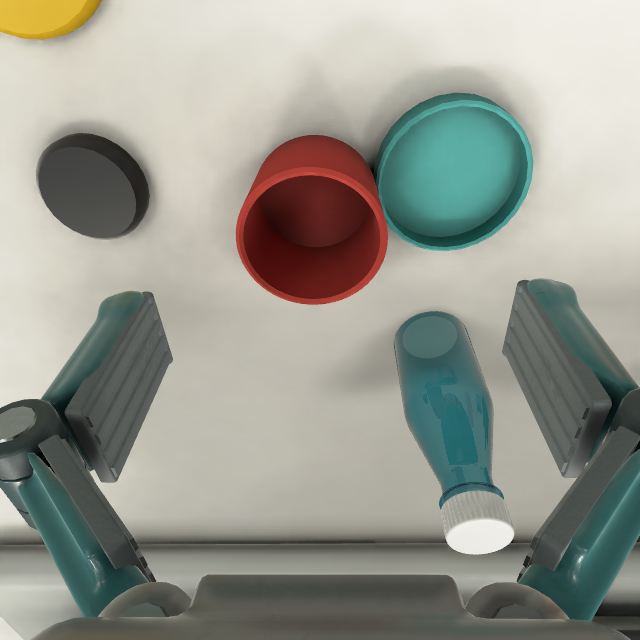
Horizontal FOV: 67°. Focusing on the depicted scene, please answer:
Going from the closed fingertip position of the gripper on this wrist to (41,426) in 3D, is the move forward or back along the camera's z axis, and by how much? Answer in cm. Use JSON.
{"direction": "back", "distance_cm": 4.4}

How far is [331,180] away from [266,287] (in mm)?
80

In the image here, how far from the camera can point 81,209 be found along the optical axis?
30.2cm

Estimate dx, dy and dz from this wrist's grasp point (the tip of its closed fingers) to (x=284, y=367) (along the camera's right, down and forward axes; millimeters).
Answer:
(-33, 39, 259)

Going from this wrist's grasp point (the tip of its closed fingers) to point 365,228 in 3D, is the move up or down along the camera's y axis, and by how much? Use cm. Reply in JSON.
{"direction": "up", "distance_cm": 5.7}

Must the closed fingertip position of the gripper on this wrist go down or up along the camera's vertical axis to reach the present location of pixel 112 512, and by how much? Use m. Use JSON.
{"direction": "down", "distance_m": 0.032}

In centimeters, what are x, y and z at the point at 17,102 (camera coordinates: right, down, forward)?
(-17.4, -12.5, 27.9)

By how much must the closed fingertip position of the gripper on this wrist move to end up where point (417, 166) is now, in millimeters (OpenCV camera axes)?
(55, -92, 155)

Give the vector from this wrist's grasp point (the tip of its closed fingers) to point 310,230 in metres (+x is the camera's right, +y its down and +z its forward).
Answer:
(-0.010, -0.058, 0.179)

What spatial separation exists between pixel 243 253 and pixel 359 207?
0.088 m

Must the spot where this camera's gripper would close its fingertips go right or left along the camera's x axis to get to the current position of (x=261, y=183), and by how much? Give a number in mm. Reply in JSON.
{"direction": "left", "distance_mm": 32}

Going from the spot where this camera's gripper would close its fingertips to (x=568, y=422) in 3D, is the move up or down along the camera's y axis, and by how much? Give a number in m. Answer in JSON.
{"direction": "down", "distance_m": 0.021}

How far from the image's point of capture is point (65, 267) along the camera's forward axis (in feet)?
1.129

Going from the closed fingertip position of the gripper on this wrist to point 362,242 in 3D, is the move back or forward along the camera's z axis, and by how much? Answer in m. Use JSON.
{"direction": "forward", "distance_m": 0.159}

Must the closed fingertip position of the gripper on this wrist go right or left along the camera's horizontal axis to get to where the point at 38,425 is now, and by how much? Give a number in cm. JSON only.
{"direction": "left", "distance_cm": 5.8}

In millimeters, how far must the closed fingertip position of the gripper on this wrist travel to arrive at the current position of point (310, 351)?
250

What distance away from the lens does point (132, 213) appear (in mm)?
303

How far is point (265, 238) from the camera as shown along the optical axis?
29.7 centimetres

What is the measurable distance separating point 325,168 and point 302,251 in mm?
90

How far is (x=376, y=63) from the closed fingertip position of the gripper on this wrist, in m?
0.190
